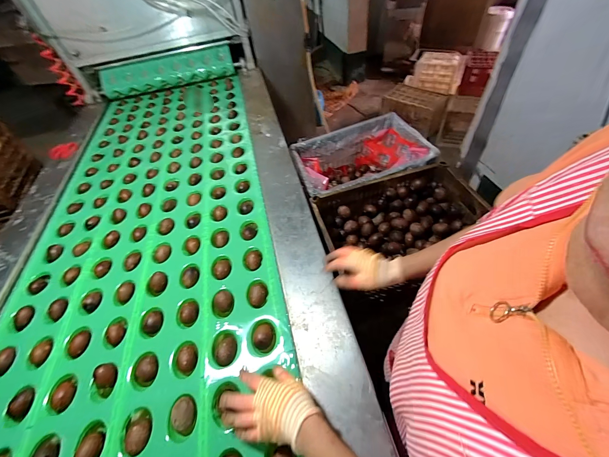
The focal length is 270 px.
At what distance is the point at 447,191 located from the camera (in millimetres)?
802

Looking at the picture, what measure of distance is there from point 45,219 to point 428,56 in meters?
2.649

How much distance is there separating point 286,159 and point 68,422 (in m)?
0.794

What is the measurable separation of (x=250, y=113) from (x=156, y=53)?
2.212ft

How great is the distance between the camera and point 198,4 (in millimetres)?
1188

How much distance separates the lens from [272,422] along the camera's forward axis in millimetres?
401

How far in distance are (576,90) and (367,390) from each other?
1.256 meters

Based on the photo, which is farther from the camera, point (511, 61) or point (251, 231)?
point (511, 61)

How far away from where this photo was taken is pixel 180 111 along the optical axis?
1.251m

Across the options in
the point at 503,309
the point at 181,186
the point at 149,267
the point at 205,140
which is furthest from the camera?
the point at 205,140

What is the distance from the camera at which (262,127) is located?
3.438 feet

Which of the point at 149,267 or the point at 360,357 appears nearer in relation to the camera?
the point at 360,357

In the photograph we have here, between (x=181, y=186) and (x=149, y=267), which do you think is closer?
(x=149, y=267)

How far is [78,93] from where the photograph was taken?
1.353 metres

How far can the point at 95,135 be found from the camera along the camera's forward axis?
116.4 cm

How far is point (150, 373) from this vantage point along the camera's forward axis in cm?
53.0

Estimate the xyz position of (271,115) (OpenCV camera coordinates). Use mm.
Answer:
(-136, -460, 1096)

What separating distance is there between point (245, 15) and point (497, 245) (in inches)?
62.55

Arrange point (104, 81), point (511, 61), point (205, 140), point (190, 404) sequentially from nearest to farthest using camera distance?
point (190, 404)
point (205, 140)
point (511, 61)
point (104, 81)

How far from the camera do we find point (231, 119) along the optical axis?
1.160m

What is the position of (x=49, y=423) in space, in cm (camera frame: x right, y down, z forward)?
(-46.1, 35.3, 48.8)

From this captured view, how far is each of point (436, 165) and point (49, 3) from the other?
63.62 inches

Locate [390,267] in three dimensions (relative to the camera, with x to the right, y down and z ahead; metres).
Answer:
(0.161, 0.073, 0.507)
